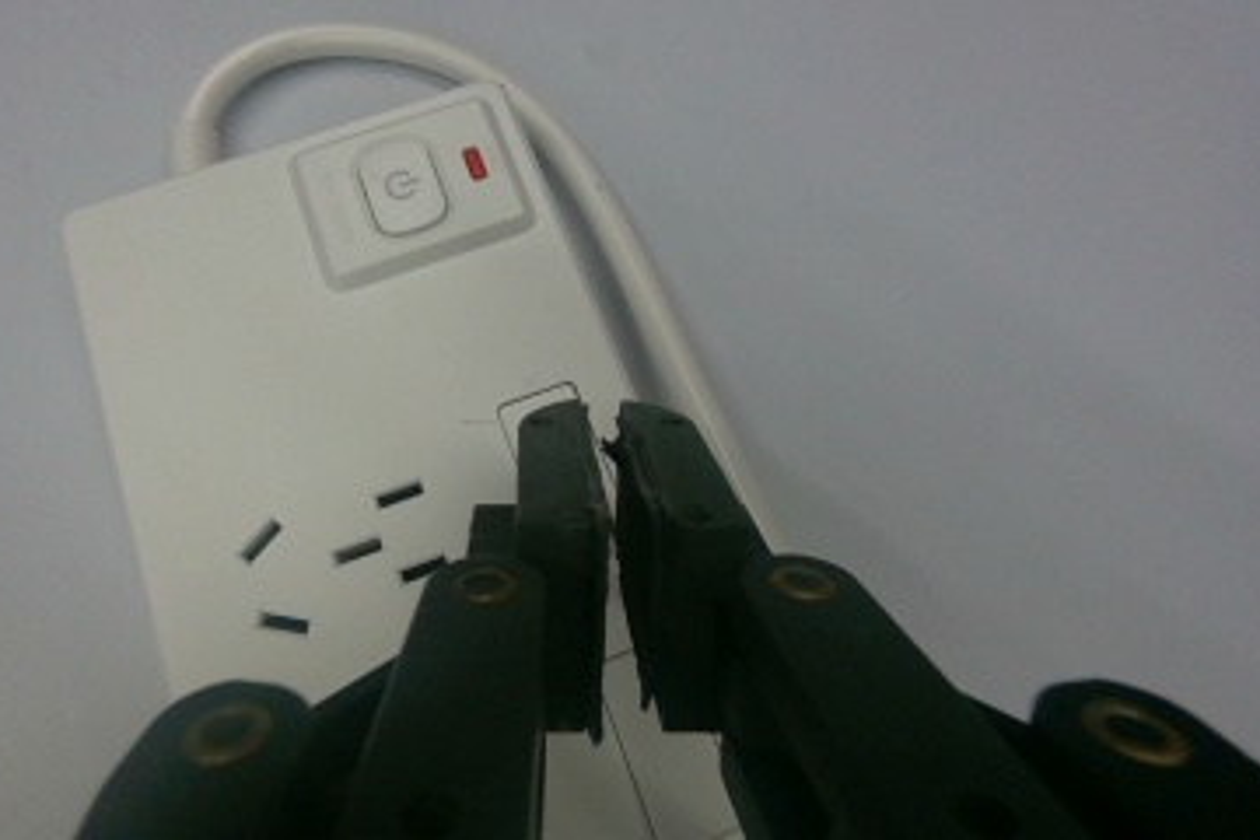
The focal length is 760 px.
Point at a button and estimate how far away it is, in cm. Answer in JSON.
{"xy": [397, 183], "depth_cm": 13.5}
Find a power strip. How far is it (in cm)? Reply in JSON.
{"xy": [341, 313], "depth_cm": 13.2}
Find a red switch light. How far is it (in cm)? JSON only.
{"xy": [470, 152], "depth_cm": 13.7}
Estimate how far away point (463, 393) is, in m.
0.13
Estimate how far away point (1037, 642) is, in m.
0.14
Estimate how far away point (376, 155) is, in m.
0.14
